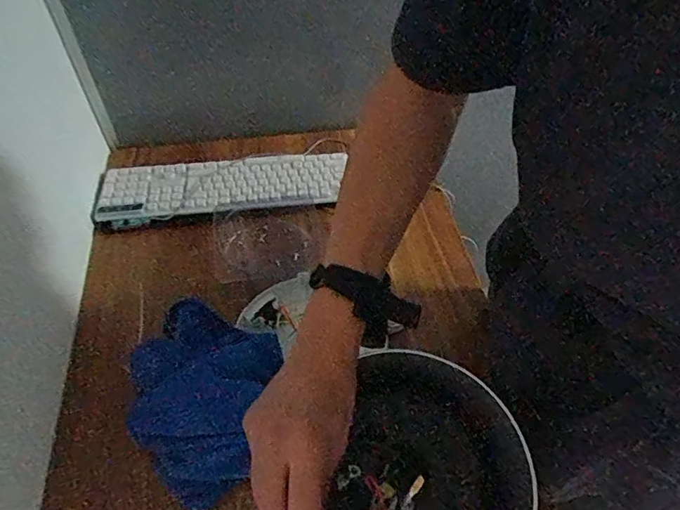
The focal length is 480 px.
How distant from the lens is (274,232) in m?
0.803

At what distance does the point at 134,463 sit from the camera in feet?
1.849

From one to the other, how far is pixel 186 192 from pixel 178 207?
3.5 centimetres

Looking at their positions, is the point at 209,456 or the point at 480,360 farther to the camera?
the point at 209,456

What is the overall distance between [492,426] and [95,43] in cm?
76.7

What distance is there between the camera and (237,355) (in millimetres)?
641

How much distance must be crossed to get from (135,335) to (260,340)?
0.170 m

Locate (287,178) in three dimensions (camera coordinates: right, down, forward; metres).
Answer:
(-0.094, -0.136, 0.859)

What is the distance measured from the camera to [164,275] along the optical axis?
749mm

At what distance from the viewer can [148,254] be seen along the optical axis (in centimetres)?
78.4

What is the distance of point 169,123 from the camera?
915 mm

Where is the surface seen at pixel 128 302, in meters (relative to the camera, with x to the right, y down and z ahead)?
(-0.315, 0.070, 0.713)

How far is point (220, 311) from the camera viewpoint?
0.695 m

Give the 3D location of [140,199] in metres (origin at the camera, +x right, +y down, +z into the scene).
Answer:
(-0.349, -0.098, 0.841)

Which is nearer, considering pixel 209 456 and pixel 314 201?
pixel 209 456

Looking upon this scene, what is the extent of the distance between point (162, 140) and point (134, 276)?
13.95 inches

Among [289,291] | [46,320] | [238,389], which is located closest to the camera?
[238,389]

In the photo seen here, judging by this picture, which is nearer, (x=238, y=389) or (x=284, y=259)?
(x=238, y=389)

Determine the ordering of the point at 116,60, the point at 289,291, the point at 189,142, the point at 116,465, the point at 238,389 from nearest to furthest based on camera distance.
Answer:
the point at 116,465 → the point at 238,389 → the point at 289,291 → the point at 116,60 → the point at 189,142

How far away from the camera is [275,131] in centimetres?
97.0

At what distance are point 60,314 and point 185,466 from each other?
69.6 centimetres

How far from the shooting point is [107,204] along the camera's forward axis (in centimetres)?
83.5

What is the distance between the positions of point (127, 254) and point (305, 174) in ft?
1.079
